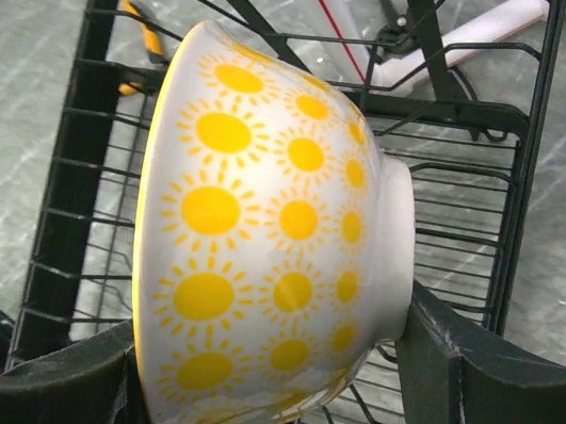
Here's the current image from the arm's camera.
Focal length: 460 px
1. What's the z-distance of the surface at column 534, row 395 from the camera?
~4.6 cm
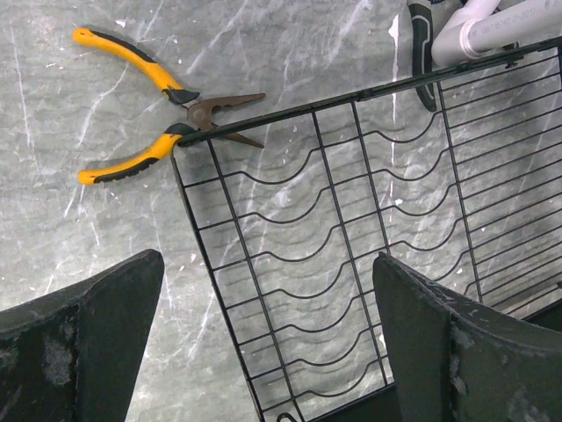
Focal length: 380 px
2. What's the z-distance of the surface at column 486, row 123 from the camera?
~39.5 cm
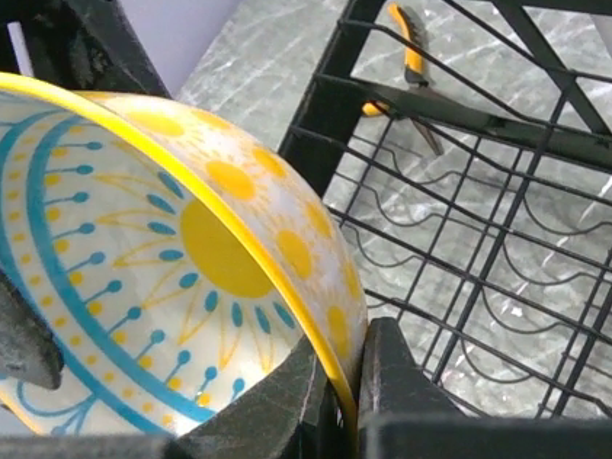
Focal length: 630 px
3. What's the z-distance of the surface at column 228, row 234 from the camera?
~16.8 cm
